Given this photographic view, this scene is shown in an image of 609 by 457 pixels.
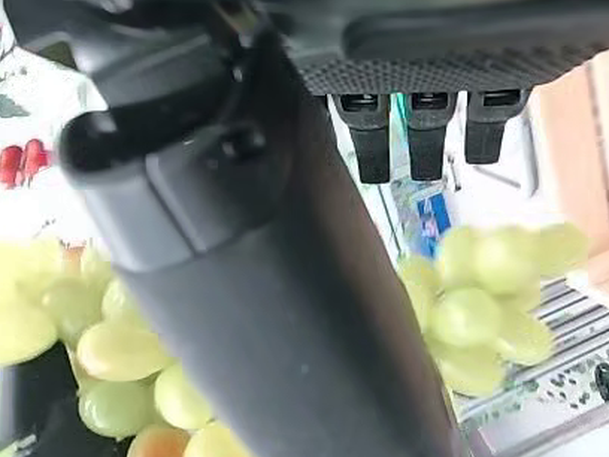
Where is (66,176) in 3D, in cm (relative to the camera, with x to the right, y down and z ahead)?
(-2.8, -0.6, 5.7)

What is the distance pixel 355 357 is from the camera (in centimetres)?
7.0

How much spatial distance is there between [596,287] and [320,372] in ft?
1.58

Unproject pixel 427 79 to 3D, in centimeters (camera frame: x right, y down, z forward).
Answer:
(2.5, -3.1, 9.0)

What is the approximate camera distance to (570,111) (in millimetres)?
438

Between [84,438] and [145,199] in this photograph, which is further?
[84,438]

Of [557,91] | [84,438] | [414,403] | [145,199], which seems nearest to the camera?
[145,199]

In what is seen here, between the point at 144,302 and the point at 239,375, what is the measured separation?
1.7cm

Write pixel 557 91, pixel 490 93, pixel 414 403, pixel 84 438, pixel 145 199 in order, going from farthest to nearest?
pixel 557 91 → pixel 84 438 → pixel 490 93 → pixel 414 403 → pixel 145 199

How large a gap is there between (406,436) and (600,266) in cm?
48.4

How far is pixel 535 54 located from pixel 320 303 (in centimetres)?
4.9

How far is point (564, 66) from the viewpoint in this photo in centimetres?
7.1

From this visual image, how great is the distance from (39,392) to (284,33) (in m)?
0.17

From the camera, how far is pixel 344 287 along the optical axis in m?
0.07

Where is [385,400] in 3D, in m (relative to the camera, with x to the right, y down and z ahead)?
(0.014, 0.030, 0.075)

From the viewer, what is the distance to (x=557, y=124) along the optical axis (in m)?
0.44

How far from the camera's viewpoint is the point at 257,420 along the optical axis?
0.236 ft

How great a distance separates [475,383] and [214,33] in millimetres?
147

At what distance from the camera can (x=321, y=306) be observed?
0.212 feet

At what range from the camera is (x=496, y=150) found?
0.495 ft

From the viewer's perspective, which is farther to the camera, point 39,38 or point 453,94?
point 453,94

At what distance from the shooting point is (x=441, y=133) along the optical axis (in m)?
0.16

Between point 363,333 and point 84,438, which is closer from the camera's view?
point 363,333
